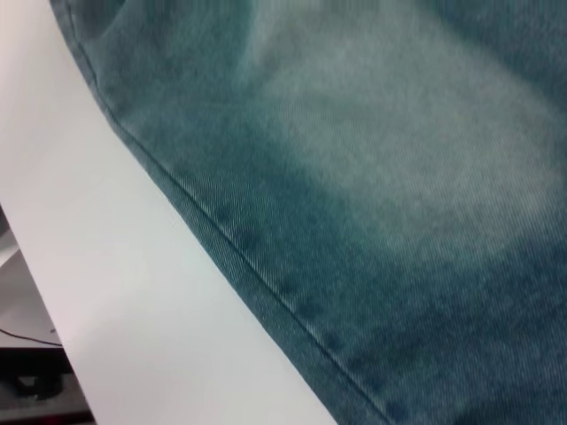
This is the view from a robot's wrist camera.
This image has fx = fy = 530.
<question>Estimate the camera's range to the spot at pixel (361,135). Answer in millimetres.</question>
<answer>about 243 millimetres</answer>
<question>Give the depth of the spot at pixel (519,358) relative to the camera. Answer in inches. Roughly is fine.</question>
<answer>about 8 inches</answer>
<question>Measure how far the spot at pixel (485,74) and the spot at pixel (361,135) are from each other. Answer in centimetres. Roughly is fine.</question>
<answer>about 6 centimetres</answer>
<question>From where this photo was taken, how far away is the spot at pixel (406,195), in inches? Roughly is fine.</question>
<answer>about 9 inches</answer>
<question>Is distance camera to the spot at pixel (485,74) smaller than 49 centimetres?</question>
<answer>yes</answer>
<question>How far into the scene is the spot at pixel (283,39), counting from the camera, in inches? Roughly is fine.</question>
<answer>about 11 inches</answer>
